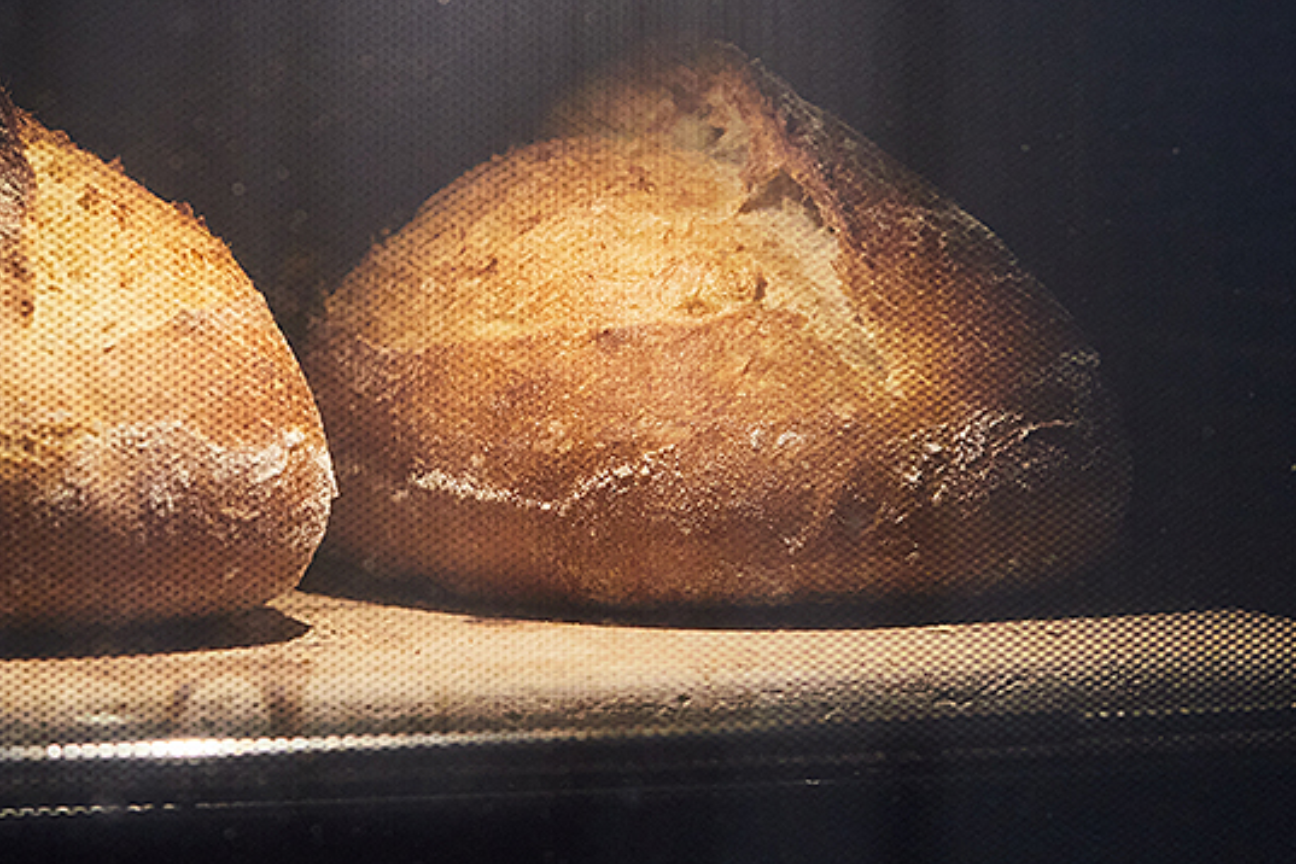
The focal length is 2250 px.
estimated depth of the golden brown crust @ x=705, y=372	22.4 inches
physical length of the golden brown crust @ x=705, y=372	8.1 inches
